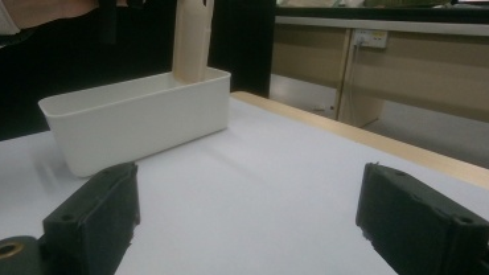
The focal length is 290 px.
What length does the bin have (meters)? Answer in a sentence.
Based on the photo, the length of the bin is estimated at 0.259 m.
